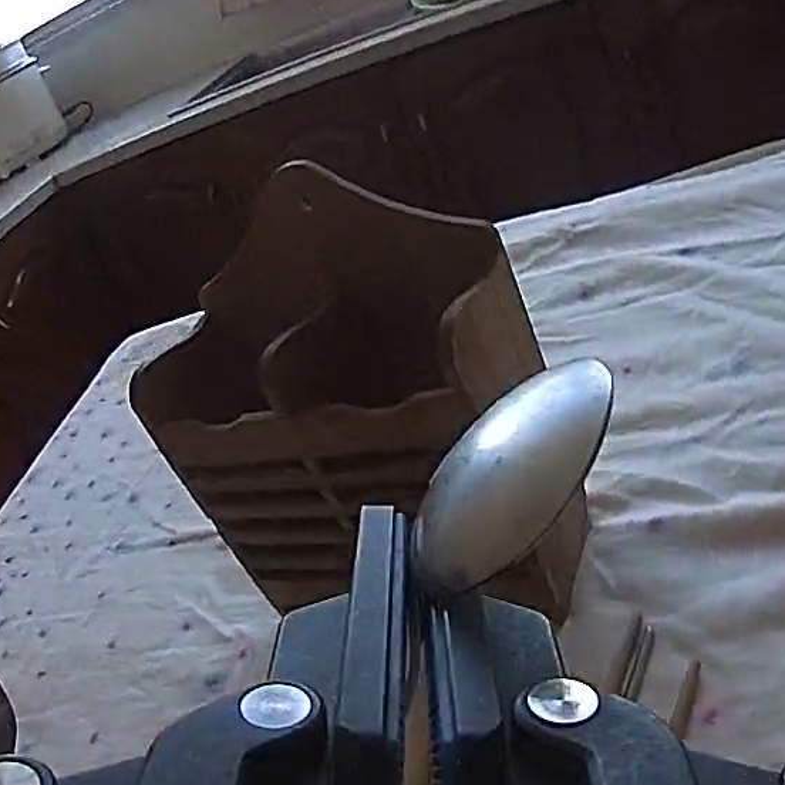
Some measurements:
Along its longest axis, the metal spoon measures 3.7 cm.
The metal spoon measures 1.6 cm across.
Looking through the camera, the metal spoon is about 10.3 cm away.
